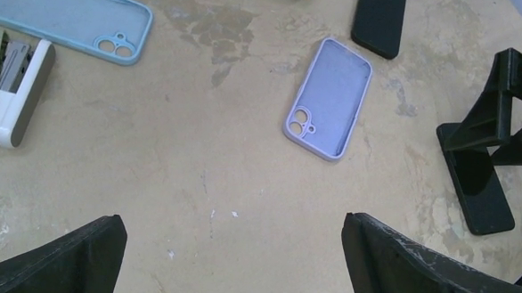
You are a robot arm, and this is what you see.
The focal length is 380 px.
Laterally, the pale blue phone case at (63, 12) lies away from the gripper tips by 0.185 metres to the left.
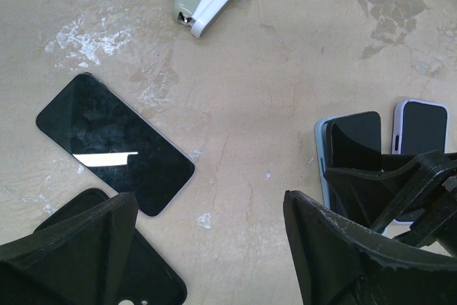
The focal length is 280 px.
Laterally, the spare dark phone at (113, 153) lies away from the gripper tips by 0.099 metres to the left.
